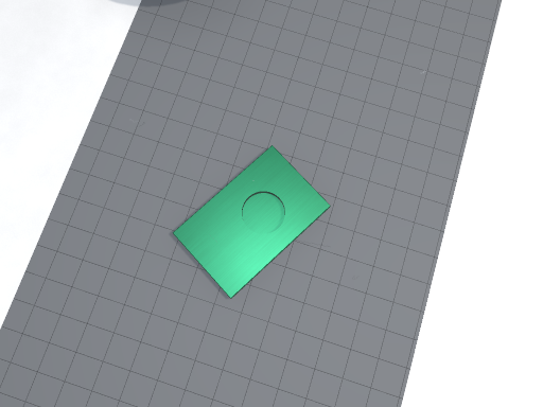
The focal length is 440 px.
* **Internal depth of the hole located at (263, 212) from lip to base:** 0.2 in
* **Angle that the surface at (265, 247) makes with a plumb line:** 90°
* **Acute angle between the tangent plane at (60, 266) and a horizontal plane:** 0°
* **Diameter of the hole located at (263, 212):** 1.1 in
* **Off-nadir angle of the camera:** 11°
